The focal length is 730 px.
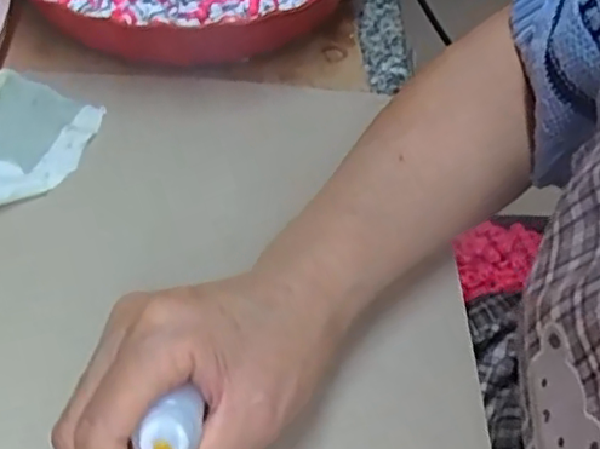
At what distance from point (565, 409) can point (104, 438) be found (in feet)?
0.50

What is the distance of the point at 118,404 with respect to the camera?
236mm

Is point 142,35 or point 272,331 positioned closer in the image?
point 272,331

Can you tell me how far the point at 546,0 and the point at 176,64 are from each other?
0.687 feet

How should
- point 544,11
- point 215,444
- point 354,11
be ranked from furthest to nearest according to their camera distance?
1. point 354,11
2. point 544,11
3. point 215,444

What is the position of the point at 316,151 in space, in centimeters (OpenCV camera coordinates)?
(0.9, -4.1, 40.6)

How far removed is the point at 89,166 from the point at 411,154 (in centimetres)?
17.3

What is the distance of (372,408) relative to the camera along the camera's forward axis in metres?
0.32

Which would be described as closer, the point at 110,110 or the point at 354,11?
the point at 110,110

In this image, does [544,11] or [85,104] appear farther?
[85,104]

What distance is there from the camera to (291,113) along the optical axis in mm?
431

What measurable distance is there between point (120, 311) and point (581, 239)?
17.1 centimetres

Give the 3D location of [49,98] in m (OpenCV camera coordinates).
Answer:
(-0.149, -0.075, 0.415)

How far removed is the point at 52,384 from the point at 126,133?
15.6 centimetres

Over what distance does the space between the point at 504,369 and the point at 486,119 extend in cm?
13.6

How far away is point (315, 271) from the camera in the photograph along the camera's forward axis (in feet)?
0.99

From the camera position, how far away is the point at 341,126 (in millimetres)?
427

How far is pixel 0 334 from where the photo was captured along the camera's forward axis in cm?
32.4

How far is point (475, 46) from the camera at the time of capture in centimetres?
40.7

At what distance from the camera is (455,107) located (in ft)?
1.24

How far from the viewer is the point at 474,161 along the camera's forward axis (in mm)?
361

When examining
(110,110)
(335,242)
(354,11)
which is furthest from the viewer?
(354,11)

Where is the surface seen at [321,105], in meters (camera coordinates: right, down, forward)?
(0.013, -0.072, 0.440)
